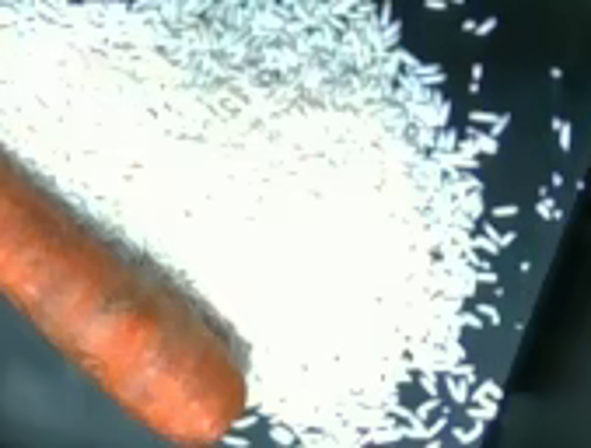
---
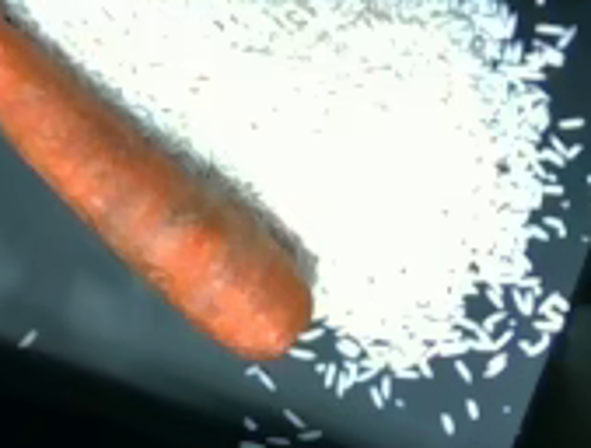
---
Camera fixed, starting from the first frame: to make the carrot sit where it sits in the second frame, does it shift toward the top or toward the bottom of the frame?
toward the top
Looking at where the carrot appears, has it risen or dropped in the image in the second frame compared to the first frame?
risen
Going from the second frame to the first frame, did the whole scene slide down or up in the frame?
down
